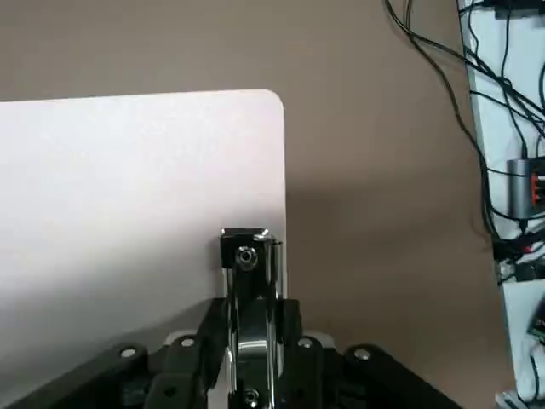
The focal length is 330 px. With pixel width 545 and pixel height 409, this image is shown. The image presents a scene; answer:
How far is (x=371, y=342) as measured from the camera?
578 mm

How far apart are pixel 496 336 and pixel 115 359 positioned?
67.4 centimetres

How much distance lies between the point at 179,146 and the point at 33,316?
4.44 inches

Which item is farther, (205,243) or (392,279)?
(392,279)

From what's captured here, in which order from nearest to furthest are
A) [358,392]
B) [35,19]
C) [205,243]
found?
[358,392] < [205,243] < [35,19]

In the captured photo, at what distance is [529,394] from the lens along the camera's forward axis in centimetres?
58.6

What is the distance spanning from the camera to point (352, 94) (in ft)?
1.715

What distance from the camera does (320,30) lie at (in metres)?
0.510

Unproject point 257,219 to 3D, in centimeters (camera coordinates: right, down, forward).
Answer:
(-0.8, 0.5, 15.3)

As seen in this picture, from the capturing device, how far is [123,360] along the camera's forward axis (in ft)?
0.323

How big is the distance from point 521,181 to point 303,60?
1.311 feet

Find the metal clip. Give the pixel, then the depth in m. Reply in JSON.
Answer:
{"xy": [246, 256], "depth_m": 0.143}

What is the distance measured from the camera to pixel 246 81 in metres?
0.520

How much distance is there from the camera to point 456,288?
1.853 ft

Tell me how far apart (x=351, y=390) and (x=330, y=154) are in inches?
18.32

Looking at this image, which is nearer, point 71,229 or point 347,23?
point 71,229

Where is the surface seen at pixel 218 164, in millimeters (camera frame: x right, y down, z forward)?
(-25, -20, 150)

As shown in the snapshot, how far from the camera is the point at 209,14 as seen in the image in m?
0.506
